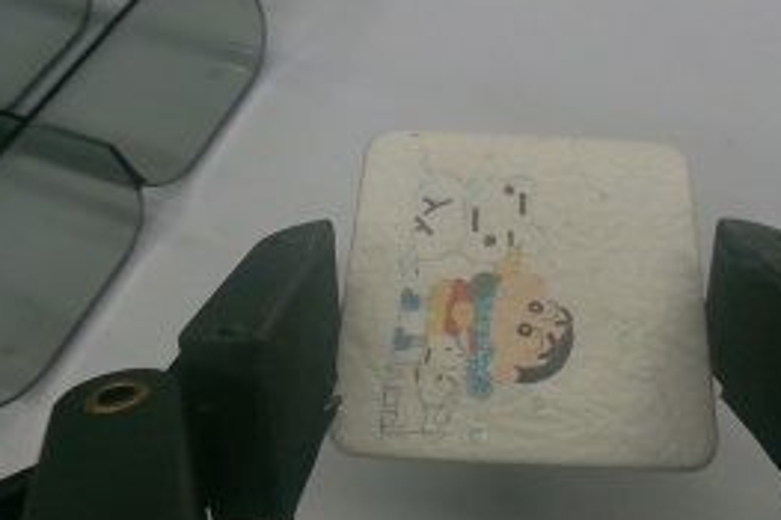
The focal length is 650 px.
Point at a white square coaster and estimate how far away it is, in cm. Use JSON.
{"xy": [524, 355], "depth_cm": 8.7}
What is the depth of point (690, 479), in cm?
12.6
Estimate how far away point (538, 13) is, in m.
0.19
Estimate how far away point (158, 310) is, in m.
0.15
